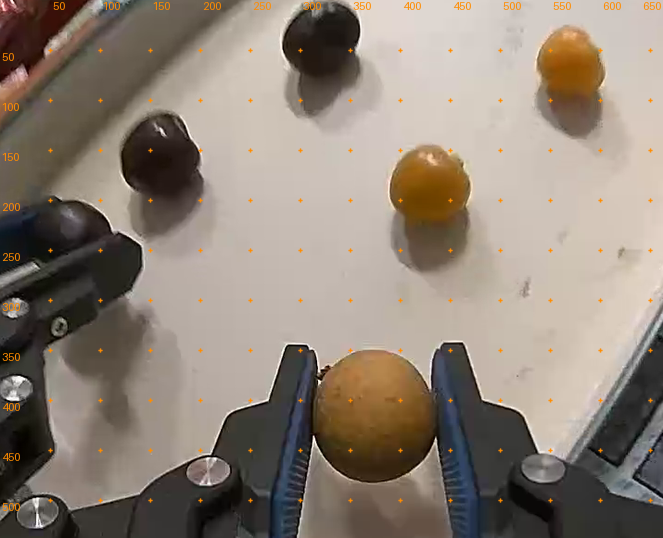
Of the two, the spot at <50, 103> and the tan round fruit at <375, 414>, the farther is the spot at <50, 103>.
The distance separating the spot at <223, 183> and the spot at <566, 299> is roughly 11 cm.
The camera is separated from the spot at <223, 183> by 19 cm.
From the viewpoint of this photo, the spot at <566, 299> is 15 cm away.
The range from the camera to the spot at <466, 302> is 15 cm.
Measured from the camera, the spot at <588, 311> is 14 cm away.
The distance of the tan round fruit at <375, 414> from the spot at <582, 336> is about 7 cm.
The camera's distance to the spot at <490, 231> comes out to 16 cm.
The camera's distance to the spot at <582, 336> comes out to 14 cm.
